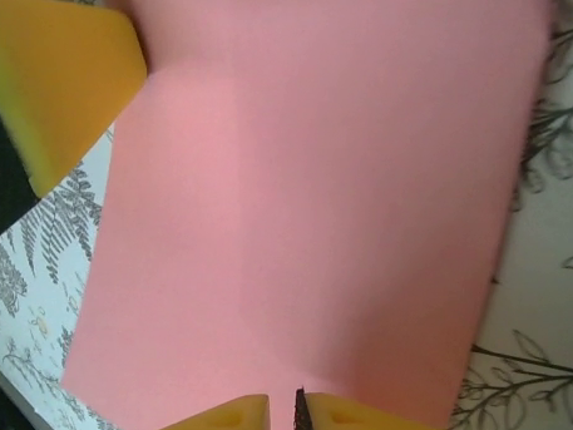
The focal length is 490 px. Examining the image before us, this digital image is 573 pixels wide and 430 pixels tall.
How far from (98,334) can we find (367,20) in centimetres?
15.6

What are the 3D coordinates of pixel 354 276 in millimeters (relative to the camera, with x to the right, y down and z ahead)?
(12, 11, 89)

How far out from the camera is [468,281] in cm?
7.5

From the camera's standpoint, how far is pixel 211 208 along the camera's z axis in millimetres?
111

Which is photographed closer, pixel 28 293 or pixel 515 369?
pixel 515 369

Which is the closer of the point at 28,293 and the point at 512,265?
the point at 512,265

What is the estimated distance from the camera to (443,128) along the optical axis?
0.227ft

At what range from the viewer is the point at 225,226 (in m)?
0.109

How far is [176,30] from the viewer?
9.8 cm

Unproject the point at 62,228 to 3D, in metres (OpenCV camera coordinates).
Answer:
(-0.082, 0.005, 0.176)

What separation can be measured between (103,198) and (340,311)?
87 millimetres

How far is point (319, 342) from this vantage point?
0.333 ft

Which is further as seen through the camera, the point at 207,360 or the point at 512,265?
the point at 207,360

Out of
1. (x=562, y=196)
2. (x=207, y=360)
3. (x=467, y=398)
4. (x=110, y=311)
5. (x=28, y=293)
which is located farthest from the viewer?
(x=28, y=293)

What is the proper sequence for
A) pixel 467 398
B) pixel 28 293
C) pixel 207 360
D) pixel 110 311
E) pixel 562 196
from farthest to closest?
1. pixel 28 293
2. pixel 110 311
3. pixel 207 360
4. pixel 467 398
5. pixel 562 196

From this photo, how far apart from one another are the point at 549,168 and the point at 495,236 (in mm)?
12

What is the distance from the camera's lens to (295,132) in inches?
3.42

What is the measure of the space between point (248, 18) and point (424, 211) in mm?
44

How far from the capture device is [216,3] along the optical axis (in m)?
0.088

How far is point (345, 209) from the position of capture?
0.085 meters

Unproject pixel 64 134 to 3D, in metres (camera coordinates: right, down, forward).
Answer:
(-0.039, -0.014, 0.087)

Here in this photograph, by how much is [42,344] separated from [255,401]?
0.210 m

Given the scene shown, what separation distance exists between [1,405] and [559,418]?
15.86 inches
